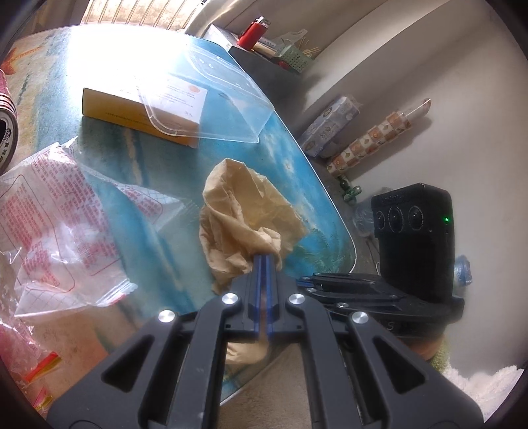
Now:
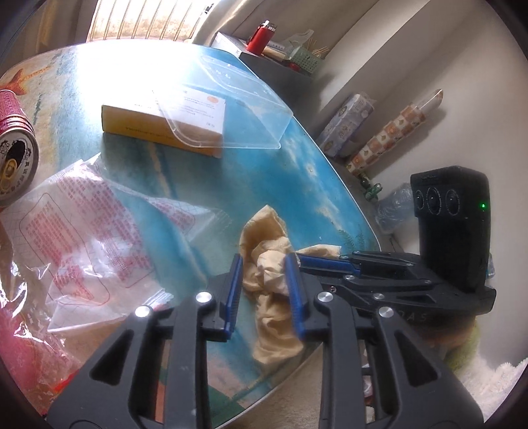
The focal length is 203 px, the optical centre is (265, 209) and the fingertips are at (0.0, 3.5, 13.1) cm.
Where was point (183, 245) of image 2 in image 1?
[151, 234]
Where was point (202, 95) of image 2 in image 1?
[183, 84]
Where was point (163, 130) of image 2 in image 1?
[140, 116]
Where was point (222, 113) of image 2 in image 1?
[202, 103]
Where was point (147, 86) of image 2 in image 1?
[130, 71]
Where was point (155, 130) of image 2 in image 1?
[133, 116]
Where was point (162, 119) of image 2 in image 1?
[141, 106]
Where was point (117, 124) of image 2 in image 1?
[97, 108]
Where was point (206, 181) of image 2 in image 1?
[178, 170]
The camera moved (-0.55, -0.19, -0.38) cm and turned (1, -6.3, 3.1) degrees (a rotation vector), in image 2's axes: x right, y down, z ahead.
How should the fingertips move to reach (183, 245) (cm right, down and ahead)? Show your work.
In image 1: (151, 234)
Lens distortion: too large to triangulate
Estimated depth ≈ 13.7 cm
Right of the camera ≈ -6.0 cm
Down from the camera ≈ 2.6 cm
From the fingertips = (right, down, depth) - fingertips = (-6.0, 2.6, 13.7) - (0.0, 3.5, 13.1) = (-6.0, -0.9, 0.6) cm
Would closing now pinch that exact spot? no
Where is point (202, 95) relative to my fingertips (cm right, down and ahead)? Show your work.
In image 1: (183, 84)
Lens distortion: too large to triangulate
Estimated depth ≈ 18.6 cm
Right of the camera ≈ -6.9 cm
Down from the camera ≈ -12.3 cm
From the fingertips = (right, down, depth) - fingertips = (-6.9, -12.3, 18.6) - (0.0, 3.5, 13.1) = (-6.9, -15.8, 5.5) cm
Would closing now pinch that exact spot? no
